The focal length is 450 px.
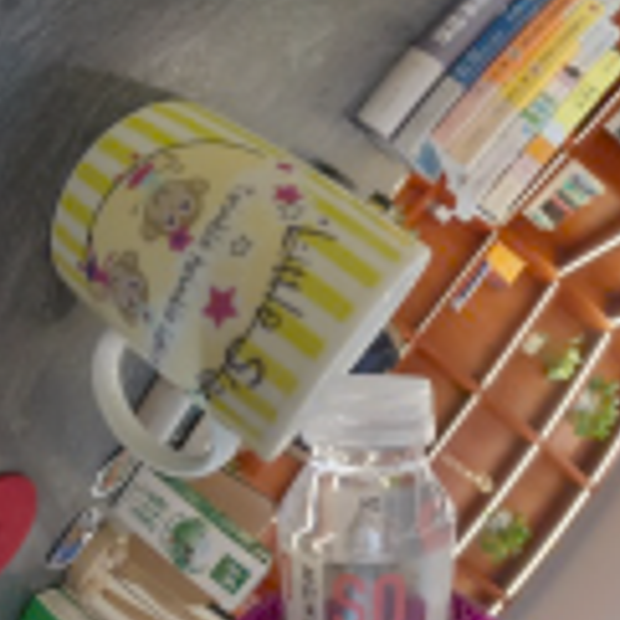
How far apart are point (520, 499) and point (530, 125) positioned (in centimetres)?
231.2

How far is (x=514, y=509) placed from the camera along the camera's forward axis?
6.688 ft

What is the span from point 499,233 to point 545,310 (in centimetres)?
50.4

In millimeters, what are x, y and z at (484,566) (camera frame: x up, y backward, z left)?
(-1333, -1959, -917)

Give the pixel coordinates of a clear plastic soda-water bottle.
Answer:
(376, 581)

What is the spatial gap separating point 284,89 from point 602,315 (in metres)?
2.418

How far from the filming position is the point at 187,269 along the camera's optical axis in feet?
0.332

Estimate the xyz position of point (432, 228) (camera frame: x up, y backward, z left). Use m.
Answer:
(0.479, -2.422, -0.668)

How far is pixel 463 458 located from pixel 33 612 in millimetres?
2240

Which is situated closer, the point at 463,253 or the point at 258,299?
the point at 258,299

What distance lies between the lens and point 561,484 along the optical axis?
203.9 centimetres

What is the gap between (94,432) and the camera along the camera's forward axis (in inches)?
8.85

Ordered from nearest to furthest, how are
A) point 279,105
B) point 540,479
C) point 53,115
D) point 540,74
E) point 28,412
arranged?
point 53,115, point 28,412, point 279,105, point 540,74, point 540,479

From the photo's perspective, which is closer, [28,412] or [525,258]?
[28,412]

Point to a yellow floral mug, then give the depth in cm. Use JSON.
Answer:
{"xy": [233, 263], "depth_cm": 9.9}

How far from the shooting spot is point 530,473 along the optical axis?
207.0cm

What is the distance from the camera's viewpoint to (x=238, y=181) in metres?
0.105

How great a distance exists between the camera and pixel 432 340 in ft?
7.510

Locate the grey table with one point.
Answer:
(43, 69)

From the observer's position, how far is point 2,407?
137 mm
